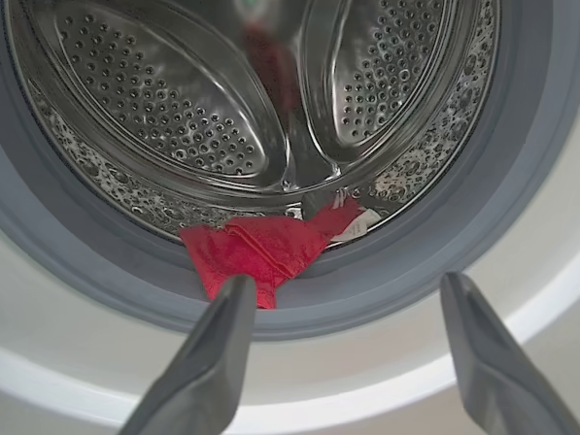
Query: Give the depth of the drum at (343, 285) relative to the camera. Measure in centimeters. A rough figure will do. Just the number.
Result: 31
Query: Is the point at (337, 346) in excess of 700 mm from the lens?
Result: no
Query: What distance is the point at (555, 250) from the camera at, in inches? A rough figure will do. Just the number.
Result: 12
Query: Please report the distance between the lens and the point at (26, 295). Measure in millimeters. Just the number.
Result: 269
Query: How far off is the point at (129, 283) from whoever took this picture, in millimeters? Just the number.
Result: 275
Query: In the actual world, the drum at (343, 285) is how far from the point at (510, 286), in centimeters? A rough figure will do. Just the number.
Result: 11
